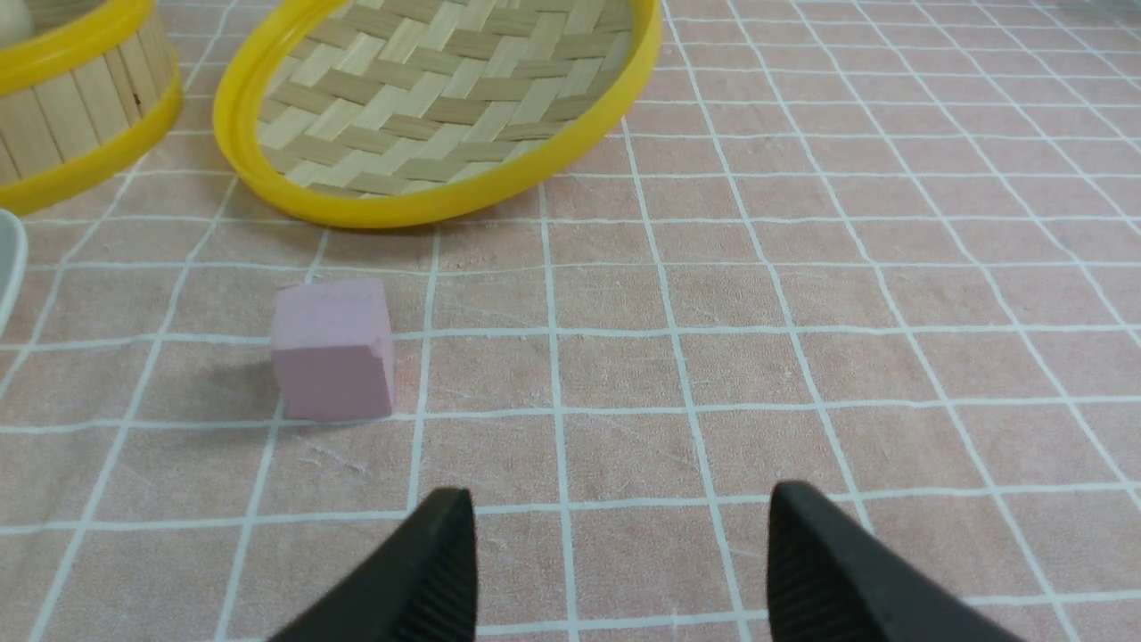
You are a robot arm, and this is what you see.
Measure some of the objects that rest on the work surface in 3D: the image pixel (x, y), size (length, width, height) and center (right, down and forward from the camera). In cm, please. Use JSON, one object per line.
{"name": "pink cube", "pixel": [333, 355], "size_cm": [3.6, 3.2, 3.5], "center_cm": [-7.8, 1.2, 27.9]}

